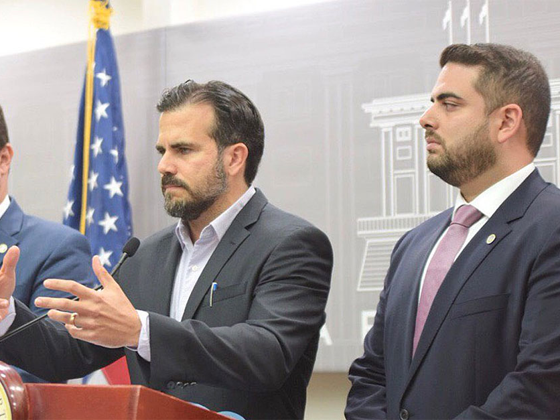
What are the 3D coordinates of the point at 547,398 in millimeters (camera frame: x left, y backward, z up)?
(-666, -2149, -470)

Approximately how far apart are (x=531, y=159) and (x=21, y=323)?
5.44ft

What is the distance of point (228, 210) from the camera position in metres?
3.00

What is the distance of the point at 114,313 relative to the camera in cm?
211

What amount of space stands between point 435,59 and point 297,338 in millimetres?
2274

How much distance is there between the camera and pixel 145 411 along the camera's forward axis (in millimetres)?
1698

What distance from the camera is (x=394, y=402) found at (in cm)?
254

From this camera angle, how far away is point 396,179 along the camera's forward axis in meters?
4.50

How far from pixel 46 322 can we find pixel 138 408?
4.37 ft

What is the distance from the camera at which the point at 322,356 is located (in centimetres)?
454

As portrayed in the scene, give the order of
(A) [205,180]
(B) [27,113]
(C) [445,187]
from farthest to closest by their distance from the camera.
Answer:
(B) [27,113], (C) [445,187], (A) [205,180]

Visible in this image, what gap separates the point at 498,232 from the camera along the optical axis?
2440 millimetres

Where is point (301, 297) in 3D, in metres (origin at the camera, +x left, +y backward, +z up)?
(-0.07, -2.73, -0.28)

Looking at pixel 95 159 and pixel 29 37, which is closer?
pixel 95 159

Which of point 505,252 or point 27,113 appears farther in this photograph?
point 27,113

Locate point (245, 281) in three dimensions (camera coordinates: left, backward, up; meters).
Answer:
(0.11, -2.77, -0.23)

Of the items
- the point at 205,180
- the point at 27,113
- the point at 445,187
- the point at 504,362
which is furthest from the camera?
the point at 27,113

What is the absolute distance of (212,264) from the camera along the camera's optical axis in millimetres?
2846

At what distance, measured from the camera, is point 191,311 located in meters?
2.78

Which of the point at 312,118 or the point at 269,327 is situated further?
the point at 312,118

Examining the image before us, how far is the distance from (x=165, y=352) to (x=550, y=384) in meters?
0.99

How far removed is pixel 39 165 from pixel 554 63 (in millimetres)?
3239

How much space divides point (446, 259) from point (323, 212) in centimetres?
213
